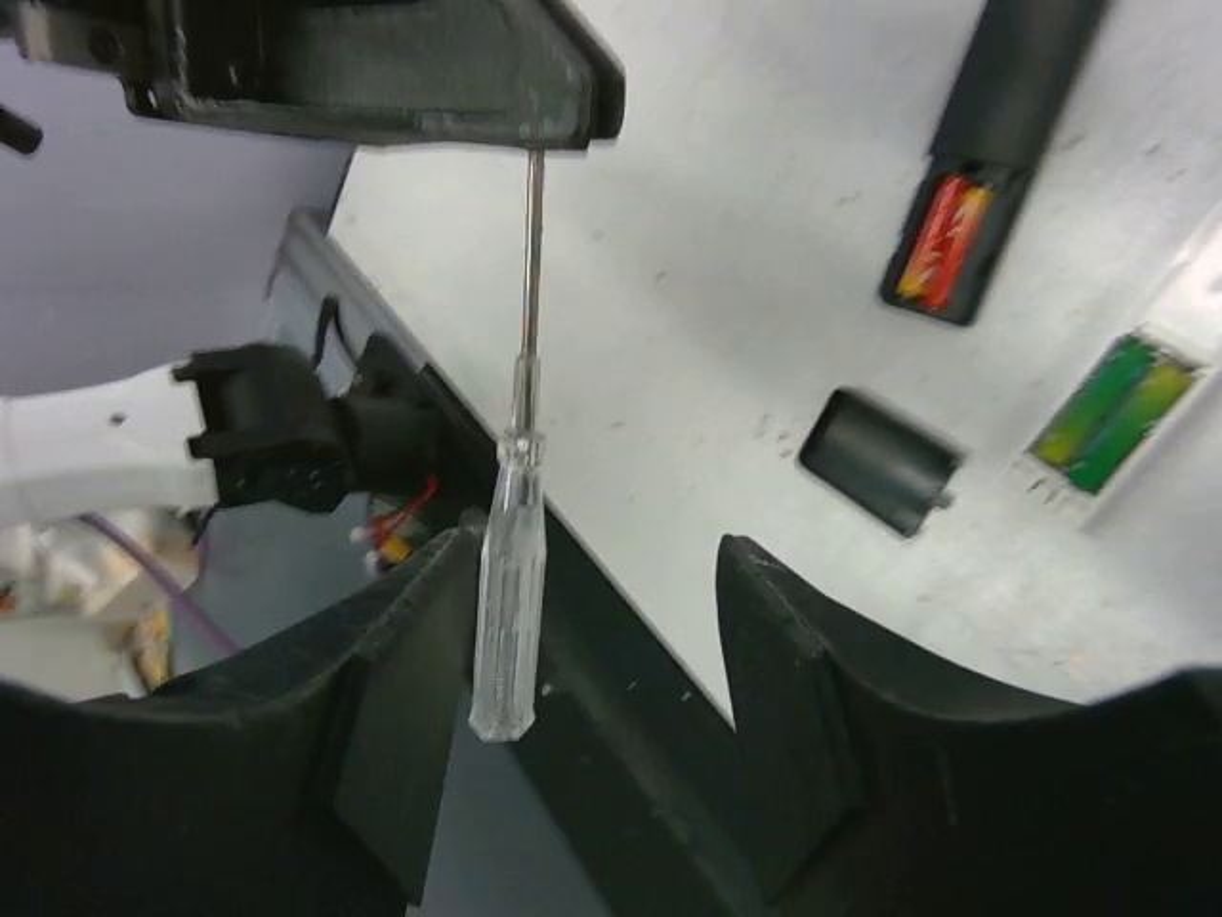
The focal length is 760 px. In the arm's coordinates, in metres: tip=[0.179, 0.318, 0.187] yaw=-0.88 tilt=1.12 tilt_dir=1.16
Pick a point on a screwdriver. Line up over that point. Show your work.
Screwdriver: at (516, 535)
Where the gripper would land: (934, 530)
Offset right in the image ≈ -0.014 m
Offset up in the image ≈ 0.003 m
Image right, in the arm's axes = (cos(yaw), sin(yaw)) = (cos(-0.88), sin(-0.88)) = (0.637, -0.771)
Image up, in the arm's axes = (-sin(yaw), cos(yaw)) = (0.771, 0.637)
Move = offset right × image right + offset up × image up = -0.014 × (0.637, -0.771) + 0.003 × (0.771, 0.637) = (-0.007, 0.013) m
Goal = tip + move = (0.179, 0.318) + (-0.007, 0.013) = (0.172, 0.331) m
Distance to move = √((-0.007)² + 0.013²) = 0.015 m
Lined up already (within 0.02 m)? 0.015 < 0.02, so yes
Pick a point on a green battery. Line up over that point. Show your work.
Green battery: at (1169, 381)
Where the gripper would land: (934, 530)
Offset right in the image ≈ 0.077 m
Offset up in the image ≈ 0.046 m
Image right, in the arm's axes = (cos(yaw), sin(yaw)) = (cos(-0.88), sin(-0.88)) = (0.637, -0.771)
Image up, in the arm's axes = (-sin(yaw), cos(yaw)) = (0.771, 0.637)
Move = offset right × image right + offset up × image up = 0.077 × (0.637, -0.771) + 0.046 × (0.771, 0.637) = (0.085, -0.030) m
Goal = tip + move = (0.179, 0.318) + (0.085, -0.030) = (0.264, 0.288) m
Distance to move = √(0.085² + (-0.030)²) = 0.090 m
Lined up already (within 0.02 m)? 0.090 ≥ 0.02, so no
